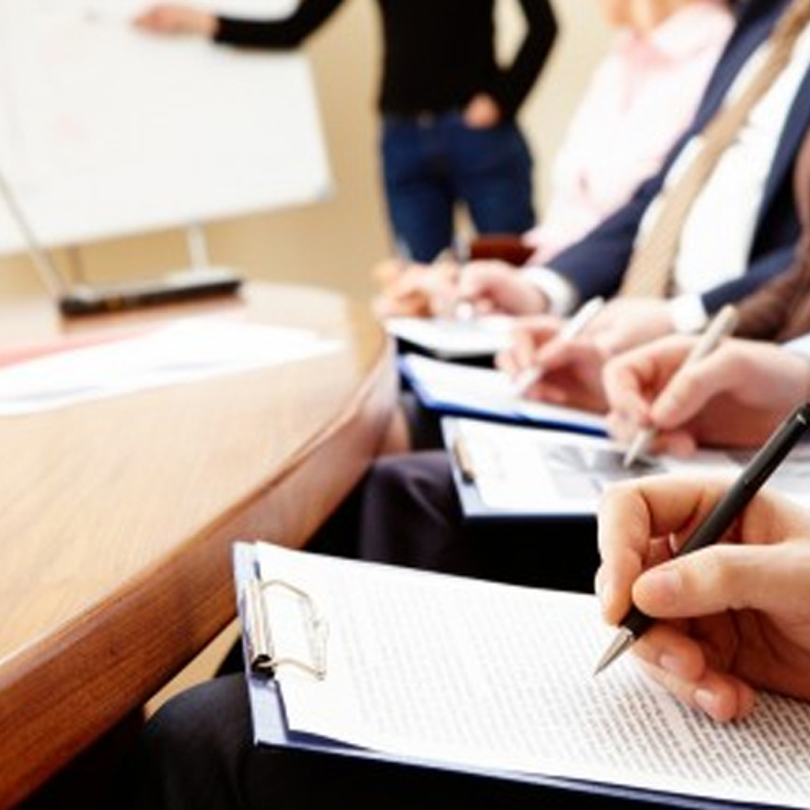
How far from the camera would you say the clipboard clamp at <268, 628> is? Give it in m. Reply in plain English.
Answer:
The camera is 0.727 m from the clipboard clamp at <268, 628>.
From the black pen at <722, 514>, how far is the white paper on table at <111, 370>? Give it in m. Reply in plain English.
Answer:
Straight line: 0.541 m.
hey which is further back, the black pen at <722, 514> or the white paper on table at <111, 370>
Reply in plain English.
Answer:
The farther one is the white paper on table.
